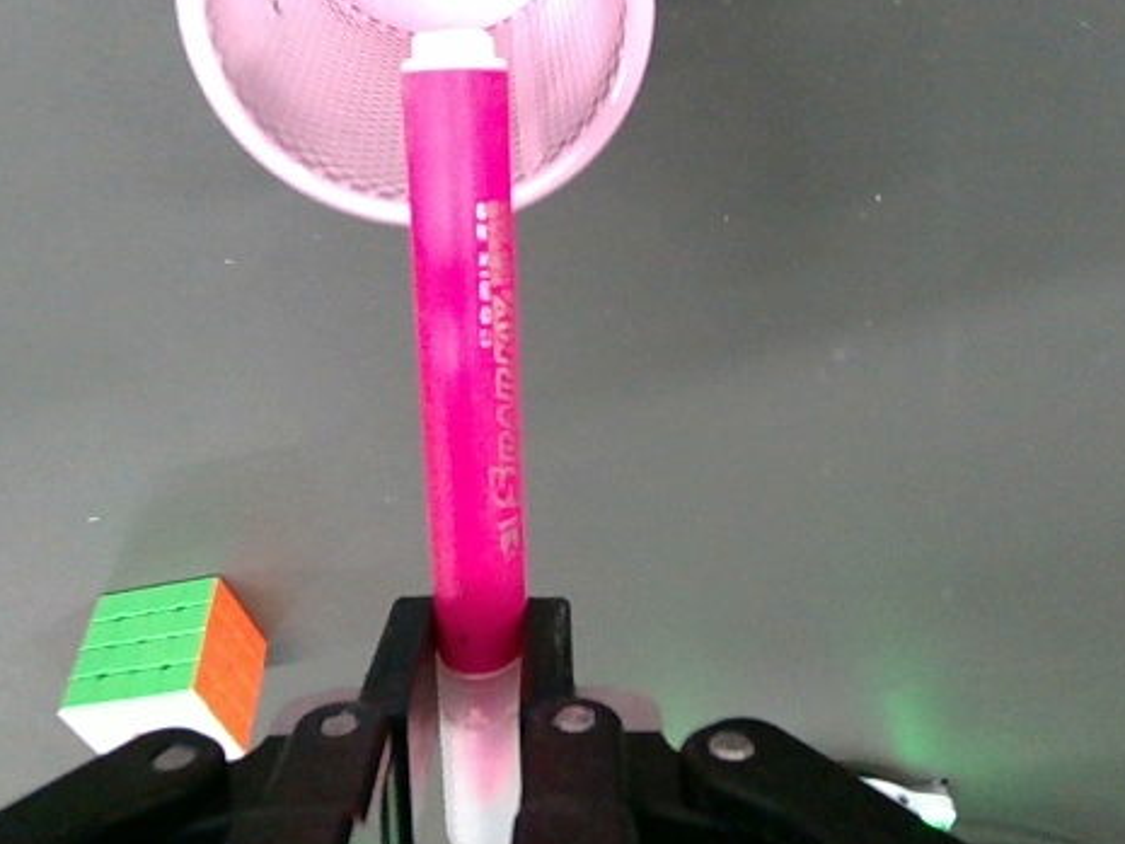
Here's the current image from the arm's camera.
real length of the pink marker at pixel (x=451, y=76) - 10 centimeters
distance from camera to the pink marker at pixel (x=451, y=76) - 13 centimeters
